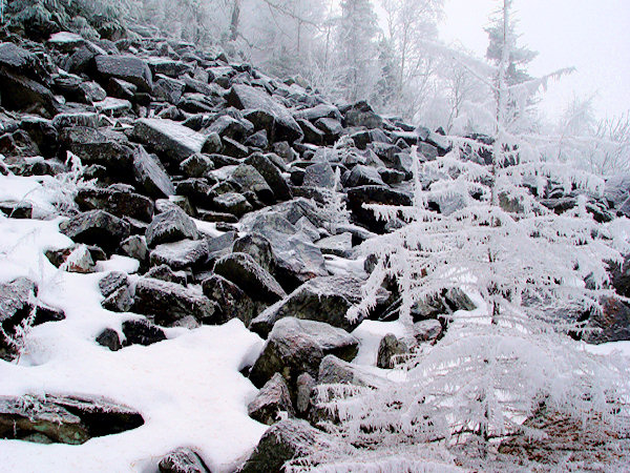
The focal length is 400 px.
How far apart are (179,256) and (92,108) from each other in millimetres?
5570

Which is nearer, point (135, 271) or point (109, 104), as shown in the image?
point (135, 271)

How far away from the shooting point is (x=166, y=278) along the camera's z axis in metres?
3.52

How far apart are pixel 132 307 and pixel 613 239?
3.12 m

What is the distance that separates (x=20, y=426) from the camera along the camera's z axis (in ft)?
5.95

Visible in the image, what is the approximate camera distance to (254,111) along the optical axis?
29.0 ft

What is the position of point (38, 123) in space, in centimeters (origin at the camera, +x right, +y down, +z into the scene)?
(-402, -164, 579)

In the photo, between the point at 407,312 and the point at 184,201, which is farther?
the point at 184,201

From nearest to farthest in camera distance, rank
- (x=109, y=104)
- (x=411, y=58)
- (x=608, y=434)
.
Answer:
(x=608, y=434)
(x=109, y=104)
(x=411, y=58)

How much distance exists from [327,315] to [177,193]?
3.30 metres

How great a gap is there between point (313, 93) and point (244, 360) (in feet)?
49.1

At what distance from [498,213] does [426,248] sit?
1.21ft

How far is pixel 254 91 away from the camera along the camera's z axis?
33.1 feet

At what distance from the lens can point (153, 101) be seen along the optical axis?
9672 mm

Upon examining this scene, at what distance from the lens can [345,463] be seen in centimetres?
130

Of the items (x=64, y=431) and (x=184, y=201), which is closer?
(x=64, y=431)

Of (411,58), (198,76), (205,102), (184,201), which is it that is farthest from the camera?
(411,58)

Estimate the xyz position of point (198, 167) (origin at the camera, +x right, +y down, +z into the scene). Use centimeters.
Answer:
(-181, -107, 621)

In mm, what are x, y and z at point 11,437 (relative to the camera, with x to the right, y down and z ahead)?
(-1368, 905, 1795)

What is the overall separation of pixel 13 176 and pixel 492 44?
80.6 feet

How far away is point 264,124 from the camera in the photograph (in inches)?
349

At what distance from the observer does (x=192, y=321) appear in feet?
10.5

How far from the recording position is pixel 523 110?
185cm
